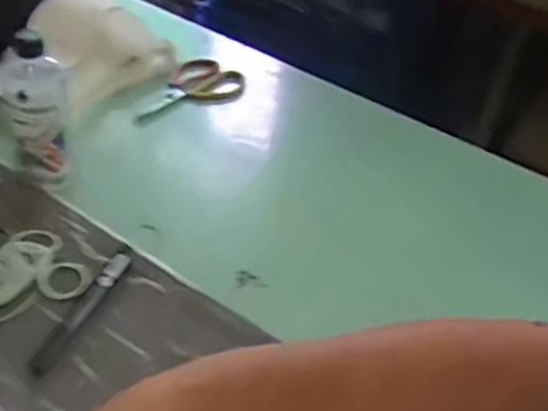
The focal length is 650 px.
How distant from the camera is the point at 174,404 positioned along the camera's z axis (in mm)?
333

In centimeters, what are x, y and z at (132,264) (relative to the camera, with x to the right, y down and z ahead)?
(-13.4, 5.6, 61.3)

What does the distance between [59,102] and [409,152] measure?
0.552 m

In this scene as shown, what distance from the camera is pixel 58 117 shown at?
67.7 cm

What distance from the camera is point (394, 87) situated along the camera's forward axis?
5.490 ft

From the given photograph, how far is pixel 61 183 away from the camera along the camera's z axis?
0.747 m

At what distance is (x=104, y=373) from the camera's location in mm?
540

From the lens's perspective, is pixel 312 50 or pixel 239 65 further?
pixel 312 50

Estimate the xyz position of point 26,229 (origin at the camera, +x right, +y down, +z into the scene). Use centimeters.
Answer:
(-24.7, 2.4, 64.8)

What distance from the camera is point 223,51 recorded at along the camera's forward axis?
106.9 centimetres

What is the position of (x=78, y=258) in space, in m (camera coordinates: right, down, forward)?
(-0.187, 0.050, 0.622)

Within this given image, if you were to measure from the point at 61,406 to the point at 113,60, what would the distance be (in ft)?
1.744

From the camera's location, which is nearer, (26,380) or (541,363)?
(541,363)

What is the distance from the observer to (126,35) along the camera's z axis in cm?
92.6

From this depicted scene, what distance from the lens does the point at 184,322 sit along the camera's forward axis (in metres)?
0.573

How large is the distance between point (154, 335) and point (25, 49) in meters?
0.329

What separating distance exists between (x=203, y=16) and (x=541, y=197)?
1319 mm

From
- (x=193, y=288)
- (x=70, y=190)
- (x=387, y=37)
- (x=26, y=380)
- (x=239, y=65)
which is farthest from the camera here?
(x=387, y=37)

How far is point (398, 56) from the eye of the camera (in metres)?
1.621

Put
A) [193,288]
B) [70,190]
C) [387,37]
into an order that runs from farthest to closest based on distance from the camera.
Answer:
[387,37]
[70,190]
[193,288]

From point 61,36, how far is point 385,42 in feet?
2.976

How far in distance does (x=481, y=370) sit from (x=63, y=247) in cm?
43.3

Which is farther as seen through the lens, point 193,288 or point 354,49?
point 354,49
